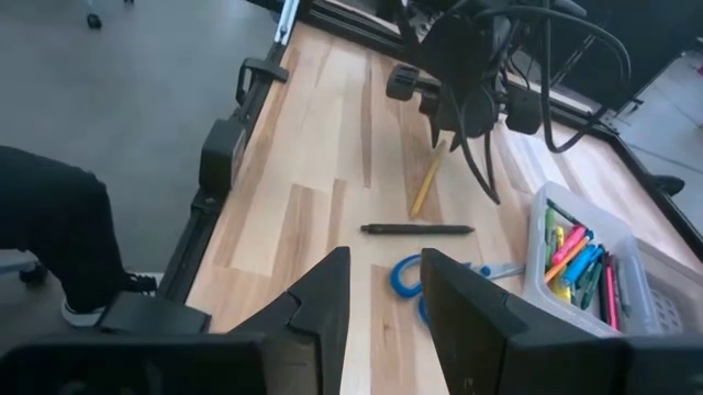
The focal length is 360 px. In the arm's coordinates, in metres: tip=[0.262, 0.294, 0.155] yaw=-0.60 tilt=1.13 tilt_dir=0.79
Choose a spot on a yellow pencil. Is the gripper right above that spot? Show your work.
Yellow pencil: pixel (423, 191)
Spot straight below the gripper: below the picture
Offset right in the picture ~ 0.149 m
Offset up in the picture ~ 0.240 m
Picture right, in the arm's axes = (cos(yaw), sin(yaw)) = (cos(-0.60), sin(-0.60)) = (0.825, -0.565)
Picture up, in the arm's axes = (-sin(yaw), cos(yaw)) = (0.565, 0.825)
Move = offset right * picture right + offset up * picture up = 0.149 * (0.825, -0.565) + 0.240 * (0.565, 0.825) = (0.259, 0.114) m
Target = tip + move = (0.262, 0.294) + (0.259, 0.114) = (0.521, 0.408) m
Length of the move = sqrt(0.259**2 + 0.114**2) = 0.283 m
Lined up (within 0.02 m)? 0.283 >= 0.02, so no
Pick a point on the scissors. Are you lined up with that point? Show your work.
Scissors: pixel (494, 270)
Spot straight below the gripper: below the picture
Offset right in the picture ~ 0.221 m
Offset up in the picture ~ 0.144 m
Picture right, in the arm's axes = (cos(yaw), sin(yaw)) = (cos(-0.60), sin(-0.60)) = (0.825, -0.565)
Picture up, in the arm's axes = (-sin(yaw), cos(yaw)) = (0.565, 0.825)
Move = offset right * picture right + offset up * picture up = 0.221 * (0.825, -0.565) + 0.144 * (0.565, 0.825) = (0.264, -0.006) m
Target = tip + move = (0.262, 0.294) + (0.264, -0.006) = (0.526, 0.288) m
Length of the move = sqrt(0.264**2 + (-0.006)**2) = 0.264 m
Lined up (within 0.02 m)? 0.264 >= 0.02, so no
